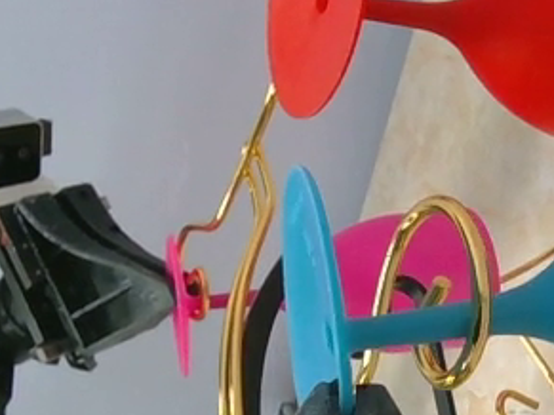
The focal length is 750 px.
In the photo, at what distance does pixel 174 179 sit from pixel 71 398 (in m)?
0.316

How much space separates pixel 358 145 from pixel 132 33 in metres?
0.273

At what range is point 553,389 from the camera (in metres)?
0.516

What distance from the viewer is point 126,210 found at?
878mm

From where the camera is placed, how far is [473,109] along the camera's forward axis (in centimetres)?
67.6

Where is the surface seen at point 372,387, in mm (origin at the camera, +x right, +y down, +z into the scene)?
(17, 32, 128)

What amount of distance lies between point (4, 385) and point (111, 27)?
41.2 centimetres

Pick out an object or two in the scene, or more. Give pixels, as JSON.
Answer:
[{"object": "wine glass rack", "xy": [474, 334]}]

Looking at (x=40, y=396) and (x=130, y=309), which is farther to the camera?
(x=40, y=396)

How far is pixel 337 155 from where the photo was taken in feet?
2.879

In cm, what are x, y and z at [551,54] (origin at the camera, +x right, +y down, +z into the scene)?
(9.7, -5.4, 26.0)

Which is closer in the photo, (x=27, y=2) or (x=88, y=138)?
(x=27, y=2)

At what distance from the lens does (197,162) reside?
0.879 metres

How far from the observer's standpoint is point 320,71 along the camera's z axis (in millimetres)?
246

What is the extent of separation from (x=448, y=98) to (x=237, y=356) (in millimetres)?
511

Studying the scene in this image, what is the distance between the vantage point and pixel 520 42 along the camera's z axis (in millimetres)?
261

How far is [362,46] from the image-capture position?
0.836 m
